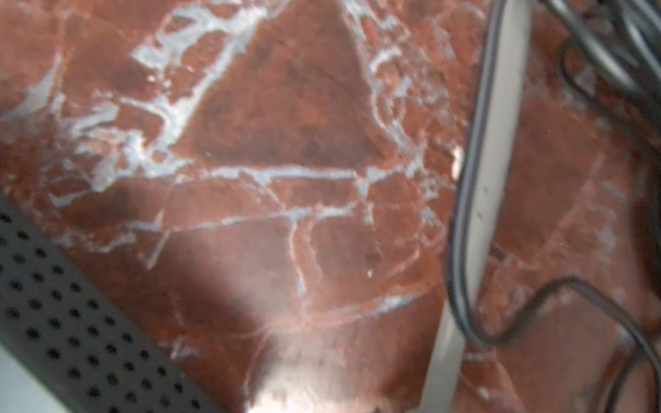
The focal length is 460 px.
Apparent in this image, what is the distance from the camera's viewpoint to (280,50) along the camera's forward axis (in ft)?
0.335

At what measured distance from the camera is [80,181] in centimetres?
11.7

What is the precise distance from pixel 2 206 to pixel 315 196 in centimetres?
6.6

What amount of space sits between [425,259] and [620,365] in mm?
49

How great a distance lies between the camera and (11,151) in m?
0.120

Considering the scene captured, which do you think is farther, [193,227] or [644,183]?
[193,227]

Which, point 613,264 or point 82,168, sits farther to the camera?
point 82,168

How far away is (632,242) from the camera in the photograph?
0.294 ft

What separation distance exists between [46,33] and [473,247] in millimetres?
101

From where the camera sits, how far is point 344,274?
0.349ft

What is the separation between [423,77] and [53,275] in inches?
3.38

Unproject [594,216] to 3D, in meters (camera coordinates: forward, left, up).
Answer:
(0.091, -0.057, -0.002)

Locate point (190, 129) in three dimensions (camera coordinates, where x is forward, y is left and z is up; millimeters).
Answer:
(110, 29, 16)

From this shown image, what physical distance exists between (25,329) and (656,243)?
0.126m

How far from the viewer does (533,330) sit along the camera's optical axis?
0.321 feet

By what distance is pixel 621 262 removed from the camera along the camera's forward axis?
0.091m

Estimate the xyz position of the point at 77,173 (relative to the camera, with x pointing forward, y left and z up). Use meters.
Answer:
(0.117, 0.054, 0.007)

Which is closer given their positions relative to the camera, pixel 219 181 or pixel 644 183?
pixel 644 183

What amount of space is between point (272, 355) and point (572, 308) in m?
0.068

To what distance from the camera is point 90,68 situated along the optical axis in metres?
0.113

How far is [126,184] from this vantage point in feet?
0.378
